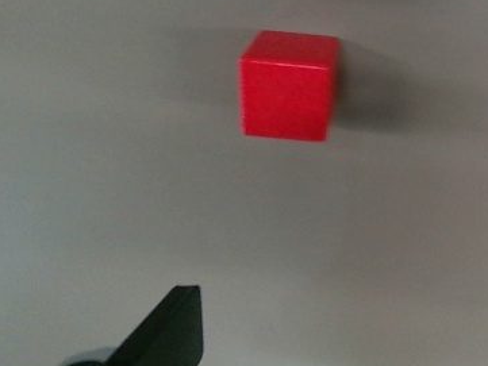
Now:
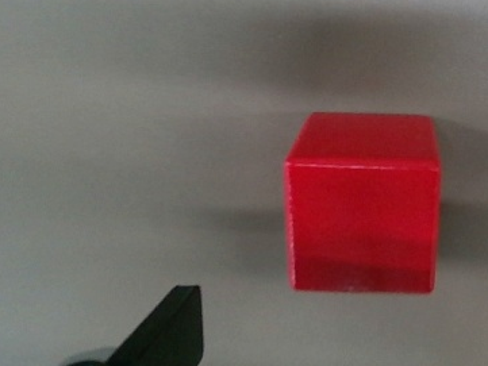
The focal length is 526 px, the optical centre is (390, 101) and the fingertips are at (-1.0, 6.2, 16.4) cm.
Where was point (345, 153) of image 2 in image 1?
[277, 56]
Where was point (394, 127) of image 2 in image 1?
[313, 44]
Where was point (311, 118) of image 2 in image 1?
[260, 33]
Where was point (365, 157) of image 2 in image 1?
[289, 59]
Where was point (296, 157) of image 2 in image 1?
[247, 56]
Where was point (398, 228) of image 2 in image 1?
[305, 101]
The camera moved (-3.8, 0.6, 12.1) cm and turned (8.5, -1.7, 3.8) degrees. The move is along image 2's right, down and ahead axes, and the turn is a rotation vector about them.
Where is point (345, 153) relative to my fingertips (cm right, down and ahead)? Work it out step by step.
Same point in image 1: (277, 56)
Lens distortion: small
Corrected for the turn = (277, 56) rotated by (-8.5, 1.7, -3.8) degrees = (293, 141)
Parallax in x = 293 - 345 = -52 px
Pixels from centre = 293 - 390 = -97 px
Depth = (focal length * move right - pixels from centre * move ahead) / parallax = (526 * (-3.8) - (-97) * 12.1) / (-52) = (-1998.8 - (-1173.7)) / (-52) = -825.1 / (-52) = 15.9 cm
Right of the camera = (x - centre x) * depth / focal length = (345 - 390) * 15.9 / 526 = -1.4 cm
Down from the camera = (y - centre y) * depth / focal length = (153 - 101) * 15.9 / 526 = 1.6 cm
Offset = (right, down, depth) - fingertips = (-1.4, 1.6, 15.9) - (-1.0, 6.2, 16.4) = (-0.4, -4.6, -0.5) cm
Between the fingers? no
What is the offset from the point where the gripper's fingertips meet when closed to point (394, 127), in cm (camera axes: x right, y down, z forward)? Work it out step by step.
Same point in image 1: (313, 44)
Lens distortion: small
Corrected for the turn = (313, 44) rotated by (-8.5, 1.7, -3.8) degrees = (328, 127)
Parallax in x = 328 - 394 = -66 px
Pixels from centre = 328 - 390 = -62 px
Depth = (focal length * move right - pixels from centre * move ahead) / parallax = (526 * (-3.8) - (-62) * 12.1) / (-66) = (-1998.8 - (-750.2)) / (-66) = -1248.6 / (-66) = 18.9 cm
Right of the camera = (x - centre x) * depth / focal length = (394 - 390) * 18.9 / 526 = 0.1 cm
Down from the camera = (y - centre y) * depth / focal length = (127 - 101) * 18.9 / 526 = 0.9 cm
Offset = (right, down, depth) - fingertips = (0.1, 0.9, 18.9) - (-1.0, 6.2, 16.4) = (1.1, -5.3, 2.5) cm
Between the fingers? no
